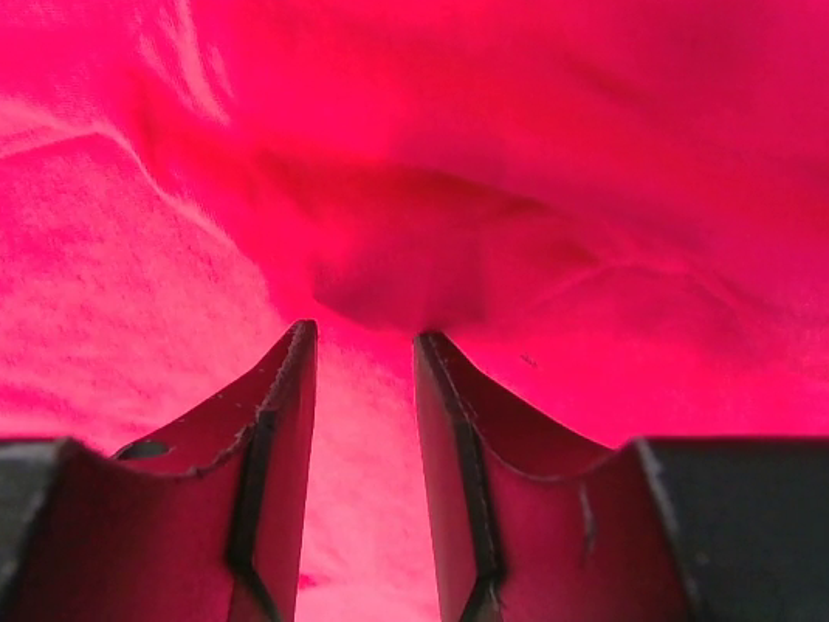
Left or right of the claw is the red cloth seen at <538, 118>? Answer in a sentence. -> With respect to the fingers, the red cloth is located on the right.
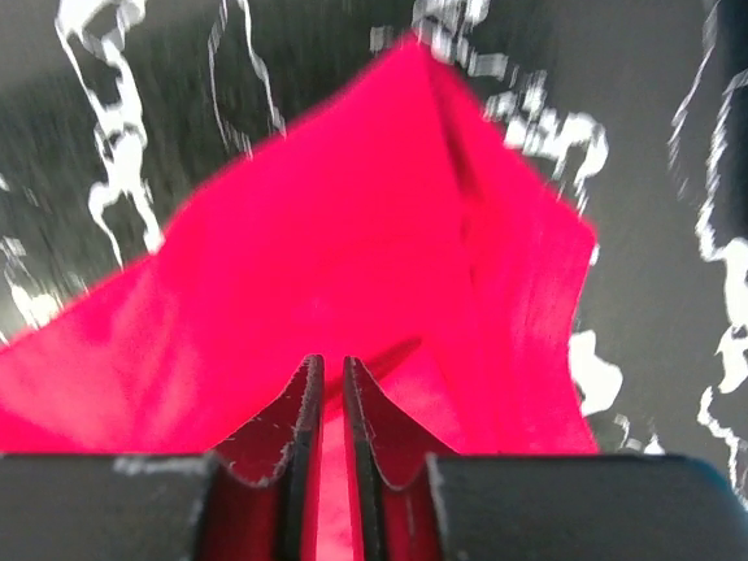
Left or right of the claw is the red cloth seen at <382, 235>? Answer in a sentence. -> With respect to the fingers, the red cloth is located on the right.
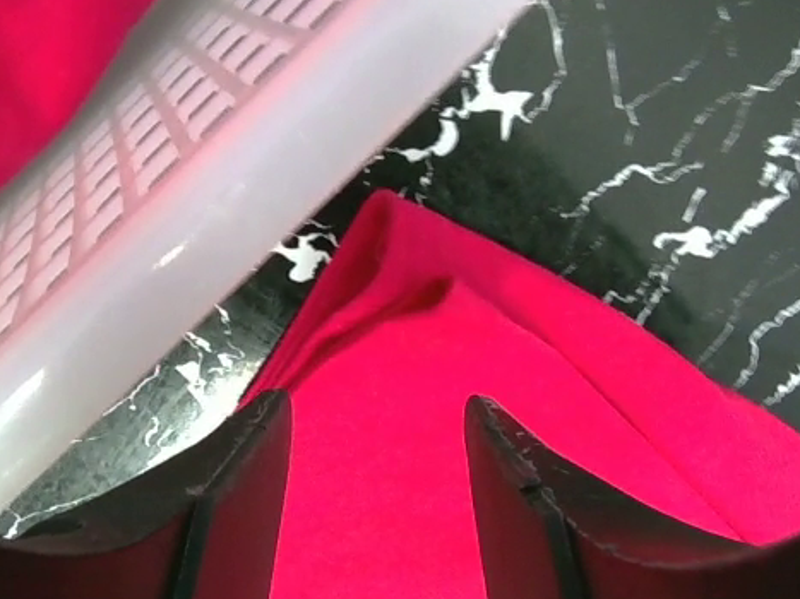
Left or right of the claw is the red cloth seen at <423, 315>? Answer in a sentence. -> With respect to the fingers, the red cloth seen at <423, 315> is located on the right.
